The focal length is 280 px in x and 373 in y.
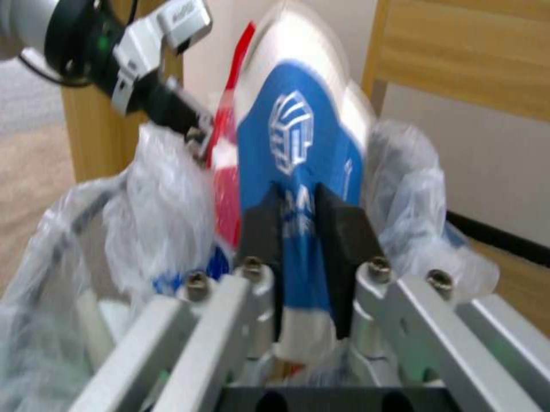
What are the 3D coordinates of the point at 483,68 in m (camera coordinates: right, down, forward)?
(0.226, -0.113, 0.303)

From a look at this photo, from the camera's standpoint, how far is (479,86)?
1.010ft

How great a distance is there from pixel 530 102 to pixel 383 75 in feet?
0.50

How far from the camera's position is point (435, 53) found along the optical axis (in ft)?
1.04

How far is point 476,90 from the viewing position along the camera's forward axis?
0.31 m

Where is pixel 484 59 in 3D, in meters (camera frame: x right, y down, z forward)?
(0.226, -0.120, 0.300)

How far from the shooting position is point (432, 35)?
0.31 meters

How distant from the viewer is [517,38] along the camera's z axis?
286 mm

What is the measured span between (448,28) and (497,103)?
0.08 meters

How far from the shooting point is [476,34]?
29.8cm

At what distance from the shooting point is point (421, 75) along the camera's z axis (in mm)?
328

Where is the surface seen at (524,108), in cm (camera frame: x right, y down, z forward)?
(26.7, -7.9, 29.8)

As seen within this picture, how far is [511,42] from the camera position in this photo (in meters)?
0.29

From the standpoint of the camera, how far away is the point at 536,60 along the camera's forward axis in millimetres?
285
